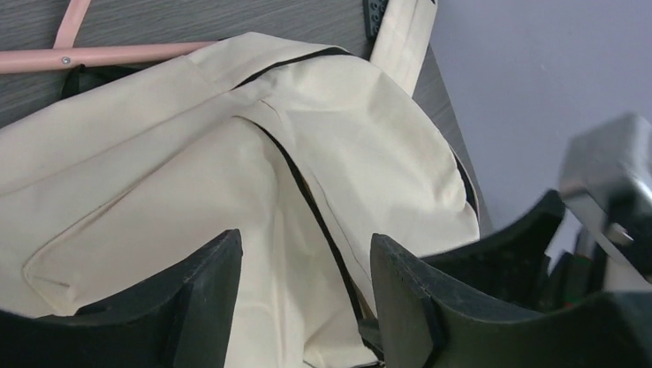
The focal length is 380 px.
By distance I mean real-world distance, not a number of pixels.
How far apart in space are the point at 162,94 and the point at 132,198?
0.086 metres

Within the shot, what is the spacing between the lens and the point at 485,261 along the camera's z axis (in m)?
0.219

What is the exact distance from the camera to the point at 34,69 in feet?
0.794

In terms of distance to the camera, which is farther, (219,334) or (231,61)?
(231,61)

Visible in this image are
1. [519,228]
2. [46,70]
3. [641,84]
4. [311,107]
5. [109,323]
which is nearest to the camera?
[109,323]

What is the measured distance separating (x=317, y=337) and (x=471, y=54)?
53.3cm

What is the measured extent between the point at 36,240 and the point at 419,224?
0.317 metres

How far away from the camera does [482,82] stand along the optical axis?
0.628m

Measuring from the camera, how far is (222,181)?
261 millimetres

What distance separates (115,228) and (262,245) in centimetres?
9.1

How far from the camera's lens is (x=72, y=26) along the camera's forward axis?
0.853 feet

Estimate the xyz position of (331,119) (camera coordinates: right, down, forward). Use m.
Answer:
(0.005, -0.061, 0.363)

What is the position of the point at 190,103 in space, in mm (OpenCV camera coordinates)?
(-104, -61, 288)

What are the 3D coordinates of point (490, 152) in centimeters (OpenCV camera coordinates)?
(28.7, -5.5, 67.9)

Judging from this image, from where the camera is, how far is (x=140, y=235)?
0.232 m

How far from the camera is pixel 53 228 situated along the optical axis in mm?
208

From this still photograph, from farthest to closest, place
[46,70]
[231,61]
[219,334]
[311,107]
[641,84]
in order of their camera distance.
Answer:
[641,84] > [311,107] > [231,61] > [46,70] > [219,334]

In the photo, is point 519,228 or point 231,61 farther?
point 231,61

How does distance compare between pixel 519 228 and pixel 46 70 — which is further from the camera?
pixel 46 70

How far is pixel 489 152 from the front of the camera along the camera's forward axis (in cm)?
68.1

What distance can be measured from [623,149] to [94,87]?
310 mm

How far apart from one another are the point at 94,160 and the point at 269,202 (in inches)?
4.51

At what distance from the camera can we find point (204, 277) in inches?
3.74
